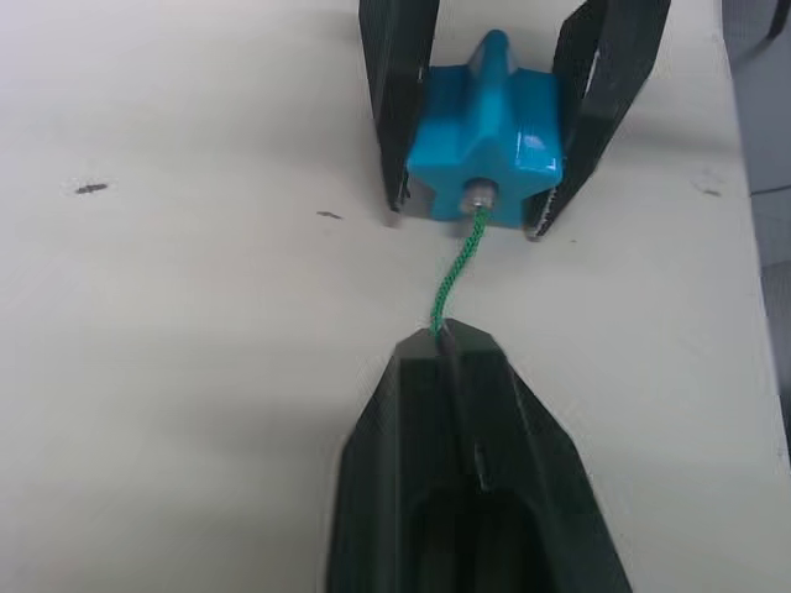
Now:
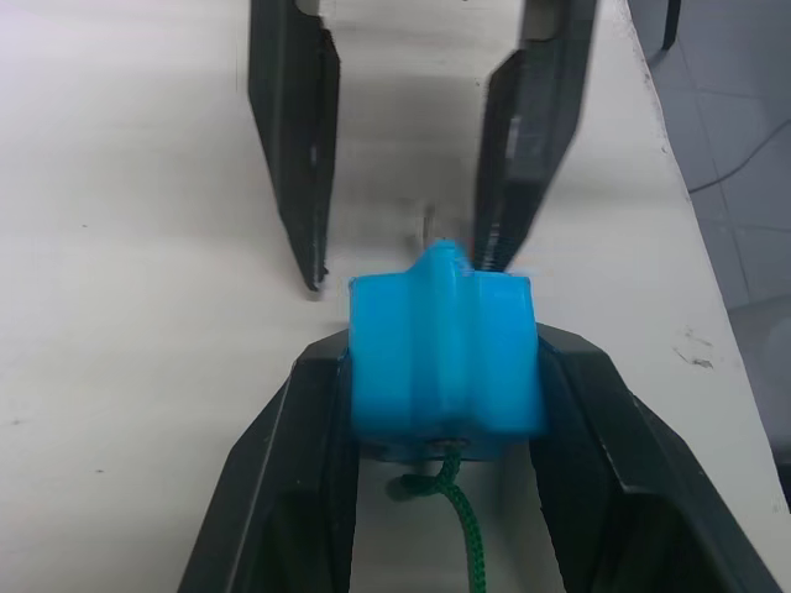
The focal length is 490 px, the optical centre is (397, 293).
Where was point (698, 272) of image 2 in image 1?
[723, 131]
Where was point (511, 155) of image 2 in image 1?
moved
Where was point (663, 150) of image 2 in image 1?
[713, 38]
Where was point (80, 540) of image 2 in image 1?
[210, 242]
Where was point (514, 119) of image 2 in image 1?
moved
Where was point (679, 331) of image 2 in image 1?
[696, 170]
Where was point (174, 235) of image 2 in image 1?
[289, 61]
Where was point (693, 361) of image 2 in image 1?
[704, 192]
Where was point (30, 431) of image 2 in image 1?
[177, 175]
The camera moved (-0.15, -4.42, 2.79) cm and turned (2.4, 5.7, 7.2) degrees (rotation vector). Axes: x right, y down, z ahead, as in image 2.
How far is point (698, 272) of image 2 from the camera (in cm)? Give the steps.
In image 1: (723, 131)
Lens distortion: small
Without the rotation = (723, 131) rotated by (-2.4, -5.7, -7.2) degrees = (634, 128)
Shift in y = 128 − 272 = -144 px
Pixels from centre = 128 − 293 = -165 px
Depth = (focal length × move down − pixels from centre × move ahead) / shift = (490 × (-4.42) − (-165) × 2.79) / (-144) = (-2165.8 − (-460.35)) / (-144) = -1705.45 / (-144) = 11.8 cm
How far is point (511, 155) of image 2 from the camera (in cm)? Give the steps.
In image 1: it moved, so can't triangulate
Estimated depth ≈ 9.0 cm
